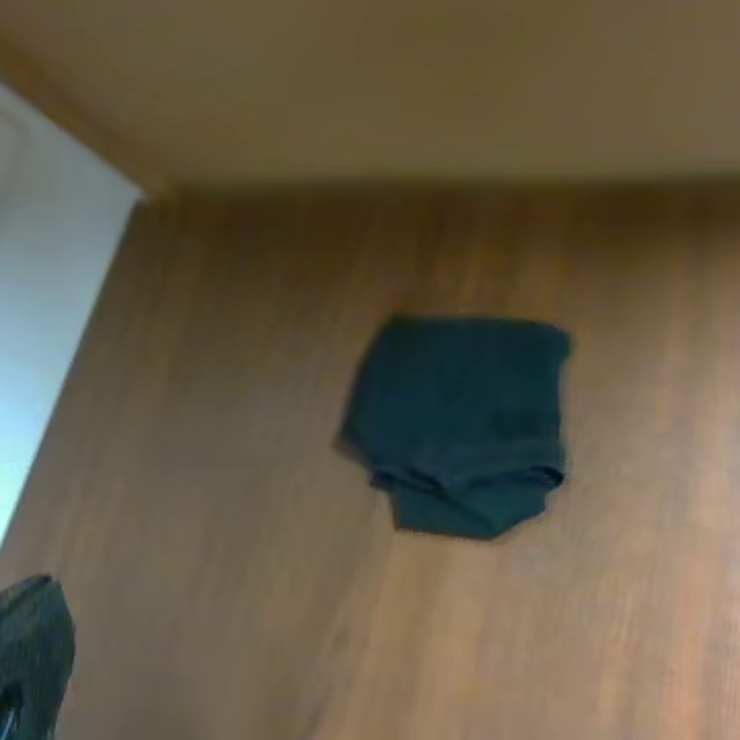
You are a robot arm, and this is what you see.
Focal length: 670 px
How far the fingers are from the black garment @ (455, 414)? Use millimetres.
379

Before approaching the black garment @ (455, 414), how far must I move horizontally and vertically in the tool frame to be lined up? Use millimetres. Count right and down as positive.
(46, 154)

